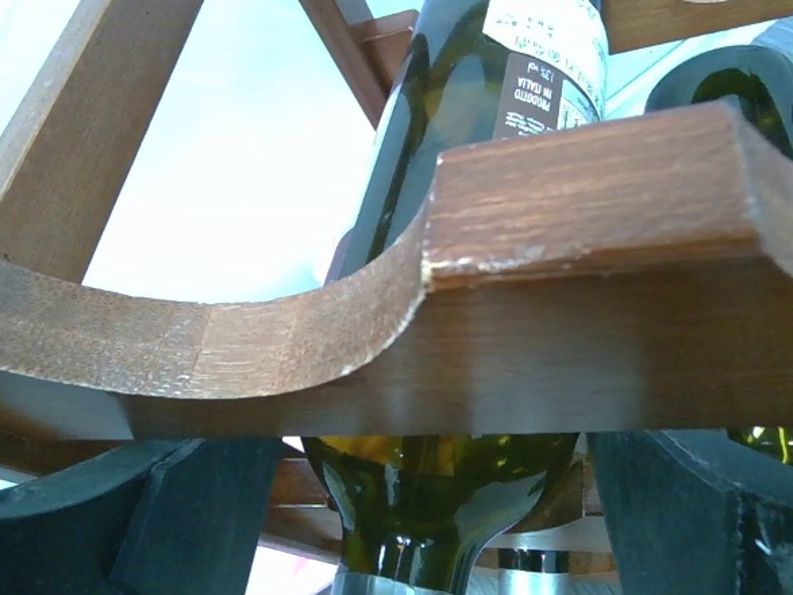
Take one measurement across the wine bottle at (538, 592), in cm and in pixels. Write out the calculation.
Real size: about 2.7 cm
Opposite edges: (499, 592), (566, 592)
Size in the image = 566 - 499 = 67 px
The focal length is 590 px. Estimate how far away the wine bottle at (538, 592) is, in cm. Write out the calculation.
Depth = focal length * real size / size in the image = 590 * 2.7 / 67 = 23.8 cm
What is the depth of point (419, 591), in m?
0.104
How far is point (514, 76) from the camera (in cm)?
15.3
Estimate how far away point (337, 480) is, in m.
0.110
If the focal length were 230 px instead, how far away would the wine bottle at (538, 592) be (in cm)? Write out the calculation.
Depth = focal length * real size / size in the image = 230 * 2.7 / 67 = 9.3 cm
